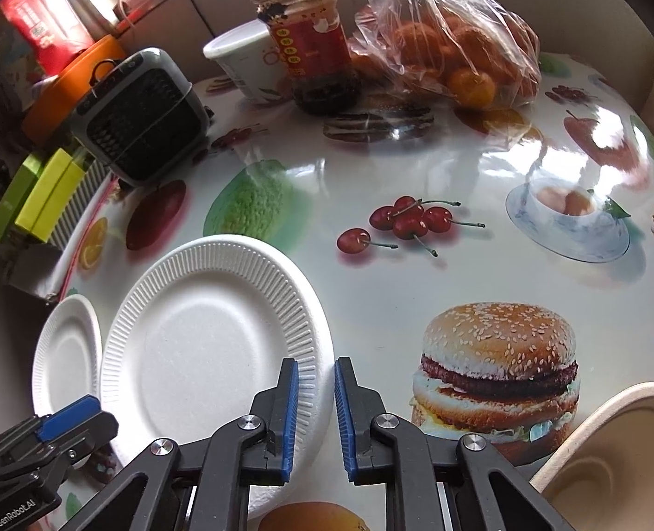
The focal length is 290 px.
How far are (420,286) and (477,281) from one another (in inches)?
1.24

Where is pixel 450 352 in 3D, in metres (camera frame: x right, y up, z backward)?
(0.060, -0.040, -0.124)

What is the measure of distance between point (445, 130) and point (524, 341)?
163mm

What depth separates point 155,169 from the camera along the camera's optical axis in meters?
0.25

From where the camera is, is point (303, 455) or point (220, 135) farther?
point (220, 135)

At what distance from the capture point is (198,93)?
1.222 ft

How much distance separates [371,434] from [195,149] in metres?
0.31

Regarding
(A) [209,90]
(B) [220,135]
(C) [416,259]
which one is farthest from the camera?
(A) [209,90]

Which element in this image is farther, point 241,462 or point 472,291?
point 472,291

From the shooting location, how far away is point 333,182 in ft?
0.63

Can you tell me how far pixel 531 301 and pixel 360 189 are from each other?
0.410 feet

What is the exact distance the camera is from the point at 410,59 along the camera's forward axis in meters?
0.19

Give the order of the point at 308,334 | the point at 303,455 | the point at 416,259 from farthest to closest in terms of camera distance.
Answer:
the point at 416,259 → the point at 308,334 → the point at 303,455

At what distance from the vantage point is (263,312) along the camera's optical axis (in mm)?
147

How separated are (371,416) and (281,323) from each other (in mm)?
73

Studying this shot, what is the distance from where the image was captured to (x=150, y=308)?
17.2 cm

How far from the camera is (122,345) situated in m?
0.16

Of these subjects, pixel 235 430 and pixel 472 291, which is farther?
pixel 472 291

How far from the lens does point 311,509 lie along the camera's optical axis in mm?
103

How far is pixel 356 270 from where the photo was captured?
157mm

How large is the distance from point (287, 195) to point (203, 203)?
80 millimetres

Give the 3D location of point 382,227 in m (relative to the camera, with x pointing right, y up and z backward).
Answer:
(0.033, 0.023, -0.165)

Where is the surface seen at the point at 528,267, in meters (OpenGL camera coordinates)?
(0.113, 0.002, -0.131)
